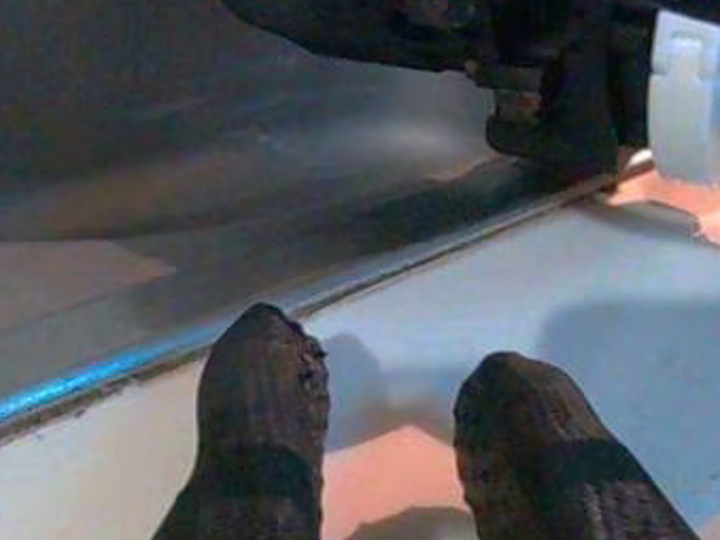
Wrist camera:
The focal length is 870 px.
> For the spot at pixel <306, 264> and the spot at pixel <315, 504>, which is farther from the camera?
Farther: the spot at pixel <306, 264>
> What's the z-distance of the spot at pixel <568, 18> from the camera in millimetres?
Depth: 145mm.
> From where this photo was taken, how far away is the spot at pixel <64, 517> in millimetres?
Roughly 100mm from the viewpoint.
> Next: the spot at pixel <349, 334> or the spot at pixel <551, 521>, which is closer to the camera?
Closer: the spot at pixel <551, 521>
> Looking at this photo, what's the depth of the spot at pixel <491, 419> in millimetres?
The camera is 88mm from the spot at pixel <491, 419>.
